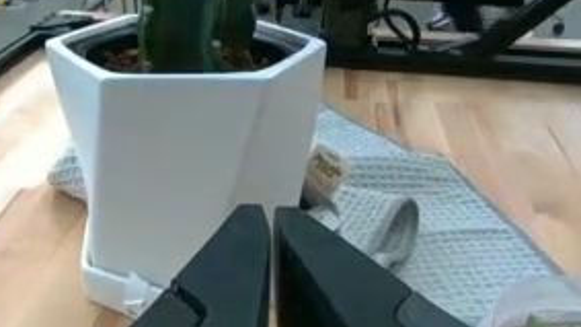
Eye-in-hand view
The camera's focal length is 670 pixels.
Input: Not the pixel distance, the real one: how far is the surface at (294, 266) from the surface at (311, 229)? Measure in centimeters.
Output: 1.0 cm
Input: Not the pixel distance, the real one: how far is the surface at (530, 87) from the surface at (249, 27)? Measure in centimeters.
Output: 49.4 cm
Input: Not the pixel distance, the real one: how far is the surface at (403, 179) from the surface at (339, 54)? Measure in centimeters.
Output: 29.8 cm
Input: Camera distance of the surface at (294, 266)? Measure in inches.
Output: 3.4 in
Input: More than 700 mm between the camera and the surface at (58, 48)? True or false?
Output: false
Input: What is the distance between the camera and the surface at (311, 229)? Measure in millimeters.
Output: 96 mm
